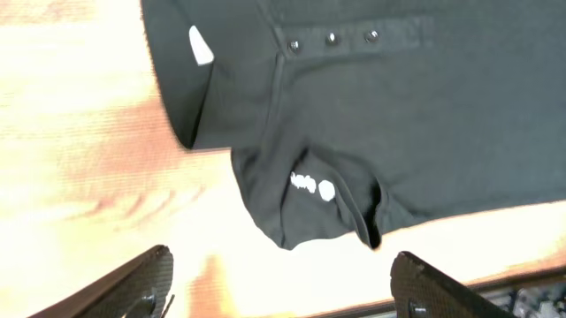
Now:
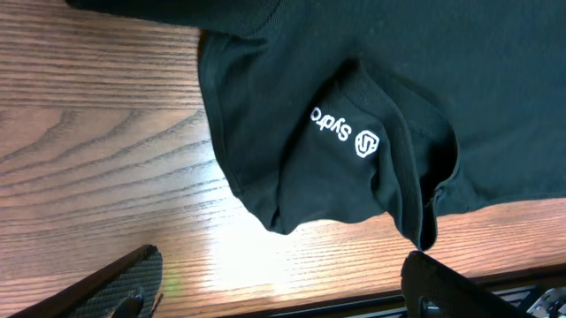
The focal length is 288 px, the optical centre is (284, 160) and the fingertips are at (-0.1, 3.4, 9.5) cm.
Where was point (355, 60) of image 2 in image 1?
[307, 148]
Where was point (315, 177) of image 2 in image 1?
[301, 213]
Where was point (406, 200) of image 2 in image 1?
[359, 218]
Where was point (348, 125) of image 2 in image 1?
[312, 179]
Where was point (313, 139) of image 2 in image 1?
[295, 190]
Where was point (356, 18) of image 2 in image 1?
[305, 128]
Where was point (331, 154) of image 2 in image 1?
[307, 197]
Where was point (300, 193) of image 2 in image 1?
[294, 223]
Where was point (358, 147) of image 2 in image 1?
[322, 191]
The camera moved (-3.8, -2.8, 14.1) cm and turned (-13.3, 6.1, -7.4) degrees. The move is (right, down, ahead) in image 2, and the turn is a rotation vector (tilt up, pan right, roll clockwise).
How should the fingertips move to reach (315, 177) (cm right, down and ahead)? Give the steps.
In image 1: (301, 213)
Lens distortion: small
Corrected for the turn = (301, 213) rotated by (13.3, -6.1, 7.4) degrees = (268, 145)
Parallax in x = 268 - 315 = -47 px
Pixels from centre = 268 - 284 = -16 px
Depth = (focal length × move right - pixels from centre × move ahead) / parallax = (288 × (-3.8) - (-16) × 14.1) / (-47) = (-1094.4 - (-225.6)) / (-47) = -868.8 / (-47) = 18.5 cm
Right of the camera = (x - centre x) × depth / focal length = (315 - 284) × 18.5 / 288 = 2.0 cm
Down from the camera = (y - centre y) × depth / focal length = (177 - 160) × 18.5 / 288 = 1.1 cm
Offset = (right, down, depth) - fingertips = (2.0, 1.1, 18.5) - (-0.1, 3.4, 9.5) = (2.1, -2.3, 9.0) cm
Between the fingers? no
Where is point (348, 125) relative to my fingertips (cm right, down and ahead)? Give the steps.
In image 1: (312, 179)
Lens distortion: small
Corrected for the turn = (312, 179) rotated by (13.3, -6.1, 7.4) degrees = (283, 113)
Parallax in x = 283 - 348 = -65 px
Pixels from centre = 283 - 284 = -1 px
Depth = (focal length × move right - pixels from centre × move ahead) / parallax = (288 × (-3.8) - (-1) × 14.1) / (-65) = (-1094.4 - (-14.1)) / (-65) = -1080.3 / (-65) = 16.6 cm
Right of the camera = (x - centre x) × depth / focal length = (348 - 284) × 16.6 / 288 = 3.7 cm
Down from the camera = (y - centre y) × depth / focal length = (125 - 160) × 16.6 / 288 = -2.0 cm
Offset = (right, down, depth) - fingertips = (3.7, -2.0, 16.6) - (-0.1, 3.4, 9.5) = (3.8, -5.4, 7.1) cm
Between the fingers? no
